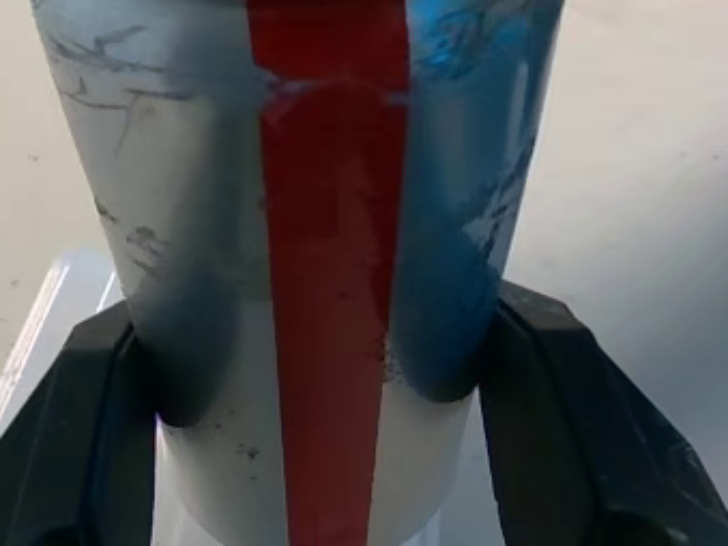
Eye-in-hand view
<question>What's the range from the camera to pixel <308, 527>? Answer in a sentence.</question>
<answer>The scene depth at pixel <308, 527> is 11.8 cm.</answer>
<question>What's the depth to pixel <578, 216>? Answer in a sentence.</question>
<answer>The range from the camera to pixel <578, 216> is 27.5 cm.</answer>
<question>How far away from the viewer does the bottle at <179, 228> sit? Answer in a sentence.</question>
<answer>From the viewpoint of this photo, the bottle at <179, 228> is 8.2 cm away.</answer>
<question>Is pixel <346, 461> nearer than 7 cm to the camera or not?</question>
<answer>No.</answer>
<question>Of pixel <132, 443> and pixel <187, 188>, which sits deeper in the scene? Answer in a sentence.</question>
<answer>Seen from the camera, of pixel <132, 443> and pixel <187, 188> the further one is pixel <132, 443>.</answer>
